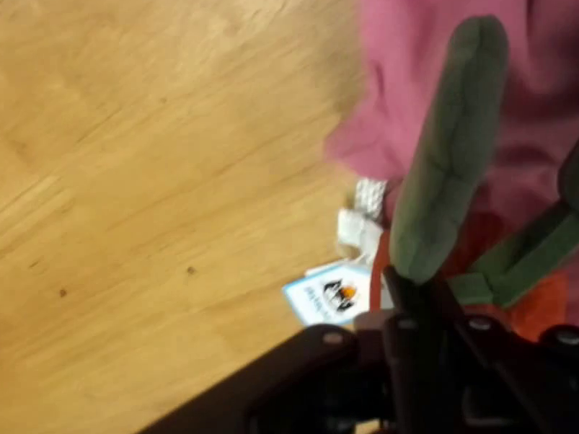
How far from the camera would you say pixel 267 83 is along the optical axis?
0.245 metres

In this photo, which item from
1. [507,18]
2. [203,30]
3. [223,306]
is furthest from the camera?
[223,306]

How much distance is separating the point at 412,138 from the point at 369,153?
0.019 m

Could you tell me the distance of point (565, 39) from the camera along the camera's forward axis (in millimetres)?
176

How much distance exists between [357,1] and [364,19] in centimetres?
2.3

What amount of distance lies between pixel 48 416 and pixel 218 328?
0.175 m

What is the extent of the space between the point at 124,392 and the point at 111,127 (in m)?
0.185

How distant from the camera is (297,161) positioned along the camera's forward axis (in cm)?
25.7

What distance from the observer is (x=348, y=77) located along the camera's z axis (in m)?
0.234

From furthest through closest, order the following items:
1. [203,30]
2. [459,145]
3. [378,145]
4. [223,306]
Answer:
[223,306] > [203,30] > [378,145] > [459,145]

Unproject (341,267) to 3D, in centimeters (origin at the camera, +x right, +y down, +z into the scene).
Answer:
(2.7, 2.6, 27.3)

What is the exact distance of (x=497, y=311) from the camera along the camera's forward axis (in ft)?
0.540

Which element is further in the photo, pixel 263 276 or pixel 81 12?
pixel 263 276

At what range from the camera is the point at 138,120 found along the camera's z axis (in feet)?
0.891

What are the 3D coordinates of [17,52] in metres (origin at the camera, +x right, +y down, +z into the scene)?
(-0.135, -0.082, 0.275)

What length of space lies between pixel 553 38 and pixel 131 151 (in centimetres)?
20.2

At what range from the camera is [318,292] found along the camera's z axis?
0.284 meters

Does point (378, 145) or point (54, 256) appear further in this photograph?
point (54, 256)

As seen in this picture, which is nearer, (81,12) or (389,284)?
(389,284)

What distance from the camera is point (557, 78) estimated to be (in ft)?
0.595

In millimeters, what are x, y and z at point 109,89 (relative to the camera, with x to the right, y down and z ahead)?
(-88, -63, 269)

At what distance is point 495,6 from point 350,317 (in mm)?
170

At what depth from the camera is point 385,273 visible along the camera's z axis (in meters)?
0.160
